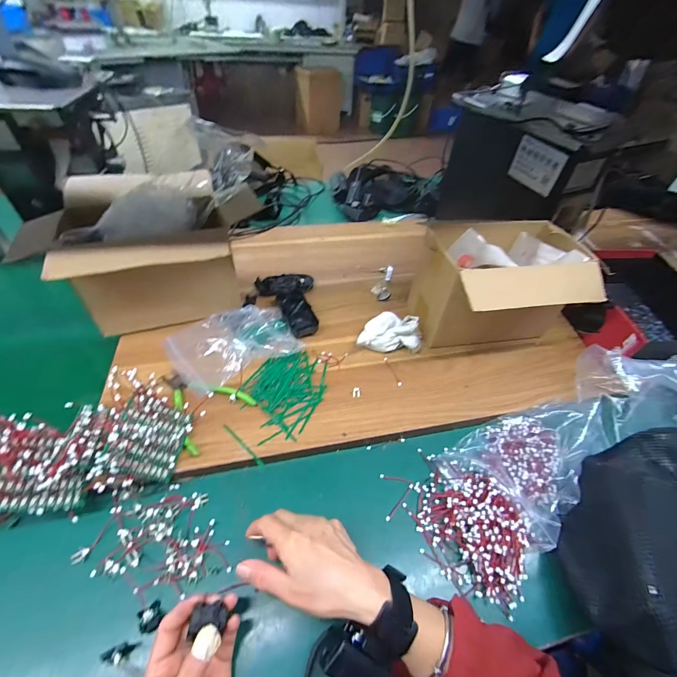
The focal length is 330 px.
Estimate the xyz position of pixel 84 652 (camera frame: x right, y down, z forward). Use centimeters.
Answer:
(-24.8, 30.7, 32.5)

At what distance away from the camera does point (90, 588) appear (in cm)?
35.5

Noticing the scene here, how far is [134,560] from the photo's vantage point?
372mm

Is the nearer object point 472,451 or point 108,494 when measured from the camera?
point 108,494

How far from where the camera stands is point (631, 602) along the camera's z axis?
317mm

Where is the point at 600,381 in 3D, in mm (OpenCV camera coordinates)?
(425, 70, 532)

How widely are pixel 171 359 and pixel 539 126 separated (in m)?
0.72

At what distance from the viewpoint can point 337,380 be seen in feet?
1.73

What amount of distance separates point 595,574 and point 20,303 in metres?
1.34

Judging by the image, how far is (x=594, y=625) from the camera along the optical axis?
1.096ft

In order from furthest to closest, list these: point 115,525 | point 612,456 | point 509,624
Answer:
point 612,456, point 115,525, point 509,624

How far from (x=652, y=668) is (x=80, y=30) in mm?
2773

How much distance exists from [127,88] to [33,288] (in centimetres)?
153.5

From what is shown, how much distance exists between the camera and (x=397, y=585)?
31.9 centimetres

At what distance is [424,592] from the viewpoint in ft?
1.22

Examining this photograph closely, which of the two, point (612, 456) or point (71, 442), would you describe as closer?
point (71, 442)

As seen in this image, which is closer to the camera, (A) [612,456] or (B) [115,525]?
(B) [115,525]

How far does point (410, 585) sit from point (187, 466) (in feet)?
1.00

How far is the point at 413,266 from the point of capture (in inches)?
29.03

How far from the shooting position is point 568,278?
19.67 inches

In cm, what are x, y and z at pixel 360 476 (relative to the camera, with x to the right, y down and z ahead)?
(3.0, 19.0, 45.4)

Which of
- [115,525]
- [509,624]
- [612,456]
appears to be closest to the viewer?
[509,624]

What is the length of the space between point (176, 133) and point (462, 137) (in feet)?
6.19
